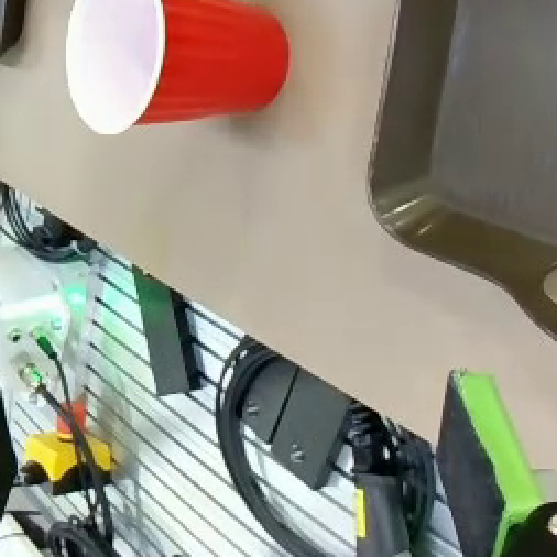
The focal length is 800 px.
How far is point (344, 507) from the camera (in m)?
0.63
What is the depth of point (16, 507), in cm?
108.4
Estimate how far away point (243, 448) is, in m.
0.72
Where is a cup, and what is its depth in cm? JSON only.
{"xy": [161, 47], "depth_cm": 39.7}
